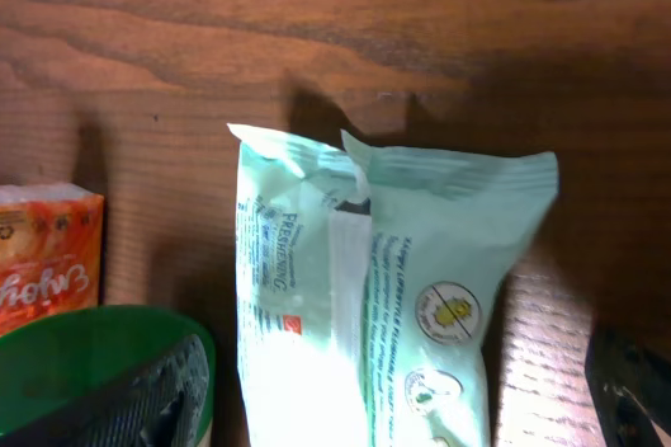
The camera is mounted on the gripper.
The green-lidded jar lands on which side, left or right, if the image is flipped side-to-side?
right

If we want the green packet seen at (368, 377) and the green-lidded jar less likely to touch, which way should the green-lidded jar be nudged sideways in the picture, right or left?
left

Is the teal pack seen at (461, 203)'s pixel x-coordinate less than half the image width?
no

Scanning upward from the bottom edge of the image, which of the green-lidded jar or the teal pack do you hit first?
the green-lidded jar

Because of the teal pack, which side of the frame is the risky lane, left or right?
right

